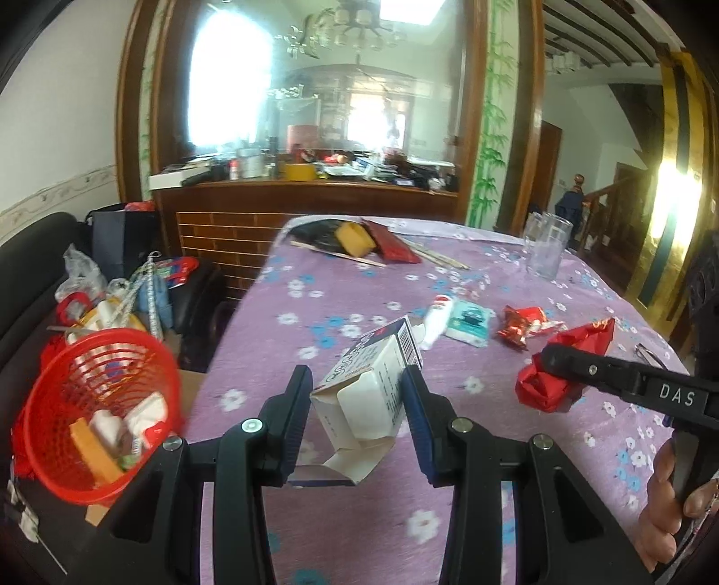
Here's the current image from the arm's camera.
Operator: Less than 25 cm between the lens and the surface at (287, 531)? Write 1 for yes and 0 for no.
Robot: 1
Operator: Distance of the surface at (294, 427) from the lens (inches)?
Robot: Roughly 3.3 in from the viewpoint.
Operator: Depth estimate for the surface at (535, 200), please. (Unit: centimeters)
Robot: Approximately 380.1 cm.
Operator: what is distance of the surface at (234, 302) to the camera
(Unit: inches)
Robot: That's 42.7 in.
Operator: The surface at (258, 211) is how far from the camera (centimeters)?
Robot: It's roughly 87.6 cm from the lens.
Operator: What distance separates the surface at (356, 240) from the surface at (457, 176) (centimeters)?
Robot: 62.2 cm
